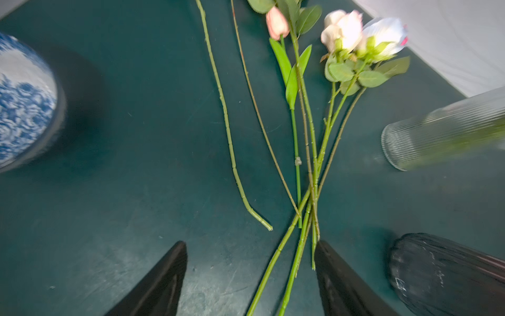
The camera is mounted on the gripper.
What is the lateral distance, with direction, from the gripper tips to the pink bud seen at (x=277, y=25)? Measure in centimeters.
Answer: 4.4 cm right
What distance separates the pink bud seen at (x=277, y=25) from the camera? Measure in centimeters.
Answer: Roughly 27.8 cm
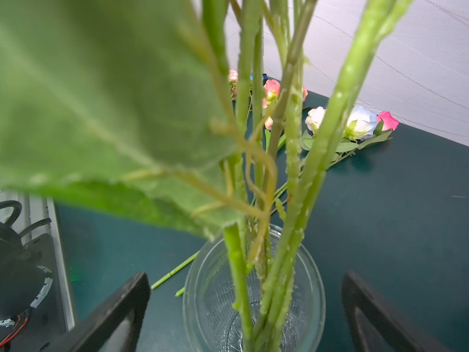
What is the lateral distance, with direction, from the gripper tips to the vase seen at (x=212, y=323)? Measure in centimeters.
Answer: 3.8 cm left
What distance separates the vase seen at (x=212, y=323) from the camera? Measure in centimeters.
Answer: Roughly 25.6 cm
